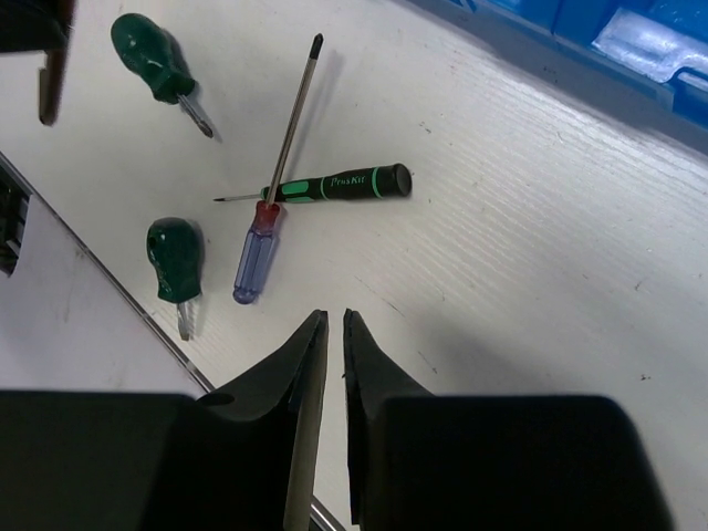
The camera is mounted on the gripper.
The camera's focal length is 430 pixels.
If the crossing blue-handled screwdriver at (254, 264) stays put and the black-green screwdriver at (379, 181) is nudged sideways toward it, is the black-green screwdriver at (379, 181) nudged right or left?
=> Left.
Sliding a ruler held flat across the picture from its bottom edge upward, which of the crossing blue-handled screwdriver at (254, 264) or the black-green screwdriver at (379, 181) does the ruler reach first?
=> The crossing blue-handled screwdriver.
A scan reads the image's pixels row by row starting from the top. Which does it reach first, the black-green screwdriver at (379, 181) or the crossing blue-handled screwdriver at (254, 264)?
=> The black-green screwdriver.
